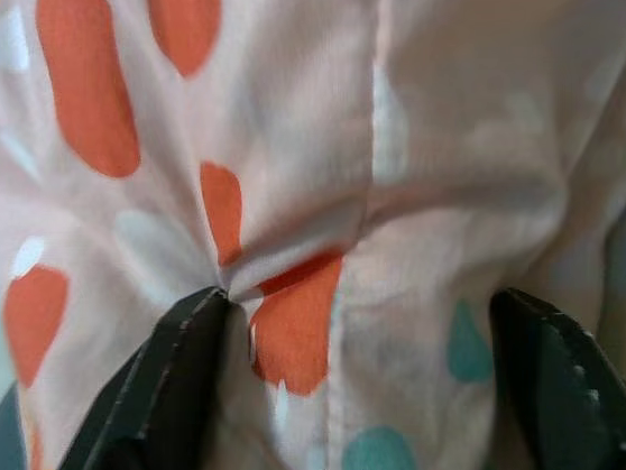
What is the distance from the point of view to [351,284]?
79mm

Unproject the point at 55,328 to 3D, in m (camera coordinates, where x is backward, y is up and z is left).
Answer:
(-0.106, -0.021, 0.059)

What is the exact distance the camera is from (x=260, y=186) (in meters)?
0.08

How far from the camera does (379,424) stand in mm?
76

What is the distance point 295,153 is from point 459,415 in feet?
0.17

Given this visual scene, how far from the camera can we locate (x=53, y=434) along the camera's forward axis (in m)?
0.10

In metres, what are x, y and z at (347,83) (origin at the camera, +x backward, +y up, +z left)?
(-0.070, 0.023, -0.005)

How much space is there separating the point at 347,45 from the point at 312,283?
4.1 cm

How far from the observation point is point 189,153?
90mm

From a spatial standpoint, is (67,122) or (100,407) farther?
(67,122)

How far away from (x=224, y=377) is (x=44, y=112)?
71 mm

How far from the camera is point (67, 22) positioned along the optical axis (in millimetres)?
95

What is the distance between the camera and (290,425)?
3.25 inches

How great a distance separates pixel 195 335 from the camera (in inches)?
3.47

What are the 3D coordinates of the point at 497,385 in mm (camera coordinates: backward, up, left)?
(-89, -30, -37)

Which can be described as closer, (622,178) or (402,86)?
(402,86)

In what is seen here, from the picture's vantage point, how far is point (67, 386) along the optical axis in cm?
10.2

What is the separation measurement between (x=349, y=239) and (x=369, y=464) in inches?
1.50

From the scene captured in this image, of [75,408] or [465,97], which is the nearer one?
[465,97]

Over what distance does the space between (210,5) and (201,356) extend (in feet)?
0.21

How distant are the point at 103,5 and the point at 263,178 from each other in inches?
1.89
